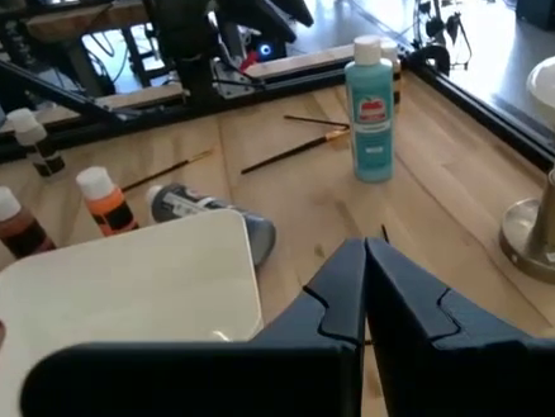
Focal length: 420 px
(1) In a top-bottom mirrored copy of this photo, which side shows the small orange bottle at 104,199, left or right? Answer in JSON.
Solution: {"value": "left"}
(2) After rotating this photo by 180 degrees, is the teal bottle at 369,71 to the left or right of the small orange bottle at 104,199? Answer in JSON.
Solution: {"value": "left"}
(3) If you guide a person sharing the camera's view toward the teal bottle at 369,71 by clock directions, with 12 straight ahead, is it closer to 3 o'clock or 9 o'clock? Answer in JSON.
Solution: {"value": "3 o'clock"}
